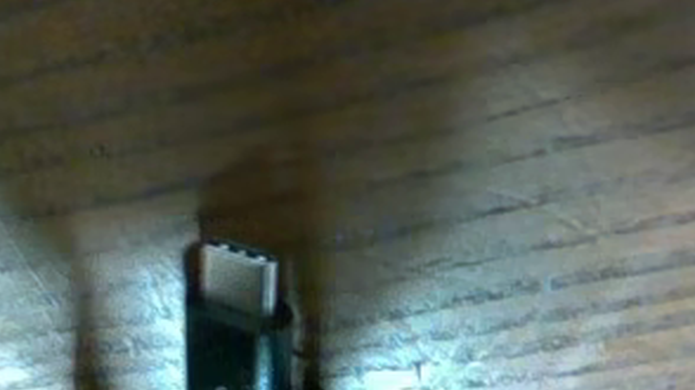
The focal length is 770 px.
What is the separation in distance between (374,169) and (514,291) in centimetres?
2.3

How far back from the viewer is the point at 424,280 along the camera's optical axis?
0.088 m

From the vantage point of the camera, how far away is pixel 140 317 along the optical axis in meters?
0.086

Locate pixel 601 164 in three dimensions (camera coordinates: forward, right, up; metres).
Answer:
(0.083, 0.024, 0.003)

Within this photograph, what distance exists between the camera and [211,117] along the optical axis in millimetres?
74

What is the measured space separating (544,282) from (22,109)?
59 mm

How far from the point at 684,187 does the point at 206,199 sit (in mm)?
48

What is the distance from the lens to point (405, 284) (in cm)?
8.8

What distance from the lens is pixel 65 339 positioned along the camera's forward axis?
0.086 m

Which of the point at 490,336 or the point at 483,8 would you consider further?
the point at 490,336

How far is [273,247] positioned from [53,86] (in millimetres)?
29

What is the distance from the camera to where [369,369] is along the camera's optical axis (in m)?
0.094

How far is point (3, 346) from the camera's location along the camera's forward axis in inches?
3.38

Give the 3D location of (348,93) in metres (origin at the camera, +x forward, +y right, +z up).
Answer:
(0.075, 0.000, 0.010)

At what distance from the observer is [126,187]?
0.253 ft

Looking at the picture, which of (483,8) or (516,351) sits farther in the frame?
(516,351)

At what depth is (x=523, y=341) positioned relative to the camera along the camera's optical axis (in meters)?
0.094

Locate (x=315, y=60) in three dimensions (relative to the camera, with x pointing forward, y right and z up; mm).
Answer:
(73, -3, 13)
